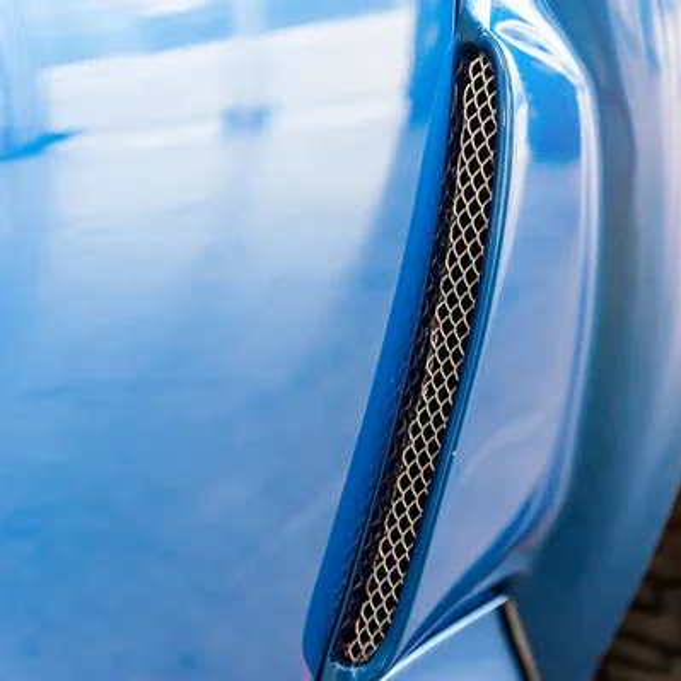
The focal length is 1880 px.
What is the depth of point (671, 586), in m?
1.133
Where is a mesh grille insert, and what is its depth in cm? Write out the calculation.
Pixel: (429, 359)
Edges: (362, 661), (485, 57)
Size in pixels = √((485 − 362)² + (661 − 57)²) = 616 px
True size ≈ 32.9 cm
Depth = focal length × true size / size in pixels = 1880 × 32.9 / 616 = 100.4 cm
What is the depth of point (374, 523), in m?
1.002
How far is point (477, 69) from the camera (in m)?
0.979
